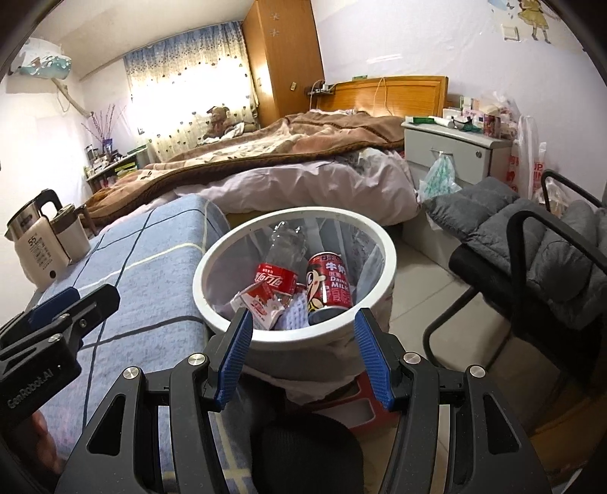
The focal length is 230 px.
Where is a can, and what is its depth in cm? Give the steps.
Location: (329, 297)
Opposite edges: (307, 289), (349, 287)
Span in the image = √((349 - 307)² + (289 - 287)²) = 42 px
Actual span ≈ 4.8 cm
Depth = focal length · actual span / span in the image = 230 · 4.8 / 42 = 26.3 cm
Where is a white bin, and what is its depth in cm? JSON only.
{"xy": [313, 361], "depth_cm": 20.5}
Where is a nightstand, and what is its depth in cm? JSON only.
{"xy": [479, 157], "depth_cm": 53.6}
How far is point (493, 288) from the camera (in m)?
0.323
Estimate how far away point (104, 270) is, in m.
0.321
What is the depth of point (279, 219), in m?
0.370
